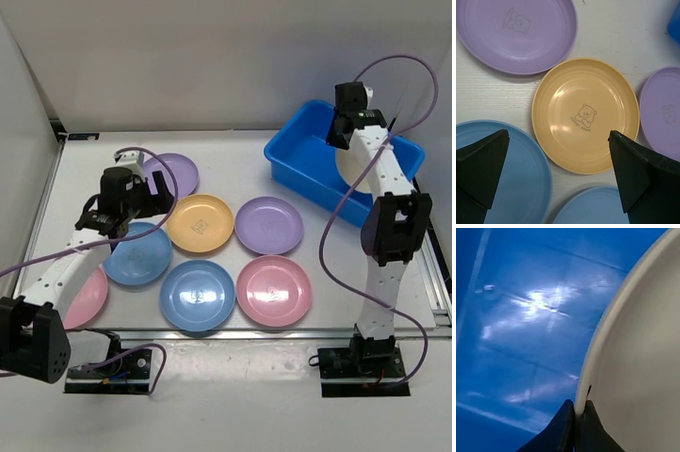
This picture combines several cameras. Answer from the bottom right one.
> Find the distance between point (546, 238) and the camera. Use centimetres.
Estimated at 31.9 cm.
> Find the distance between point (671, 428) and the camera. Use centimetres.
Estimated at 18.2 cm.
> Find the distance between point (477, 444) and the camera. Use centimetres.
Estimated at 28.9 cm.
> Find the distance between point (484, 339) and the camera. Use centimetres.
Estimated at 32.6 cm.
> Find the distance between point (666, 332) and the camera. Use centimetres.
Estimated at 16.1 cm.
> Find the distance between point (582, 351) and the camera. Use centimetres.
Estimated at 31.5 cm.
